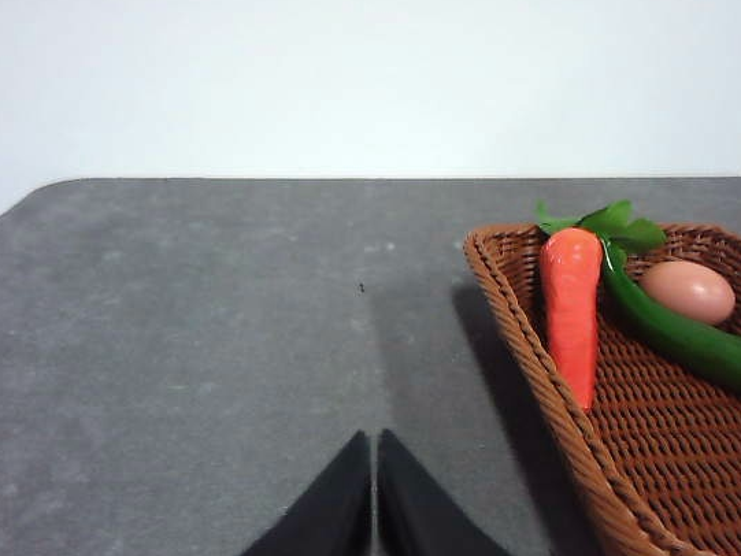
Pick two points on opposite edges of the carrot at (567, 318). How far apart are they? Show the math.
True size ≈ 2.9 cm
Opposite edges: (547, 317), (596, 320)
Size in pixels = sqrt((596 - 547)^2 + (320 - 317)^2) = 49 px
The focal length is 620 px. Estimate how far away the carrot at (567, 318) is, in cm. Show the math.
Distance from the camera = focal length * true size / size in pixels = 620 * 2.9 / 49 = 36.7 cm
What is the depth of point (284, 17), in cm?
64.3
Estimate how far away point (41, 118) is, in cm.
66.9
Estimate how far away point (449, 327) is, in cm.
43.6
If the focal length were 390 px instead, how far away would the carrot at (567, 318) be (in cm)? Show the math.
Distance from the camera = focal length * true size / size in pixels = 390 * 2.9 / 49 = 23.1 cm
